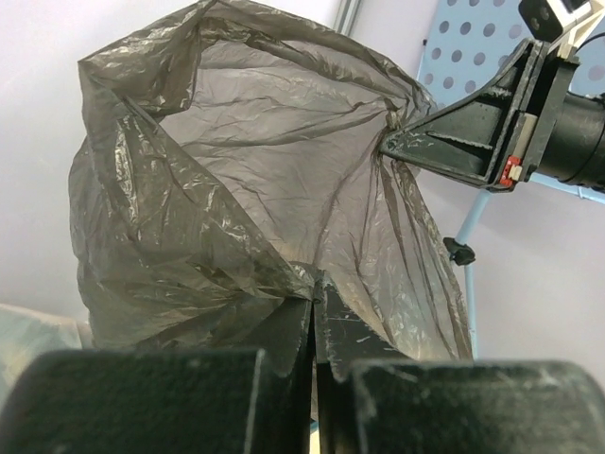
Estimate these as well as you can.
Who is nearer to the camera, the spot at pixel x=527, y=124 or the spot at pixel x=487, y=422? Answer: the spot at pixel x=487, y=422
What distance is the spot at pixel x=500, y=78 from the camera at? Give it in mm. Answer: ~271 millimetres
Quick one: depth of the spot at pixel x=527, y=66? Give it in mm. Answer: ~262 millimetres
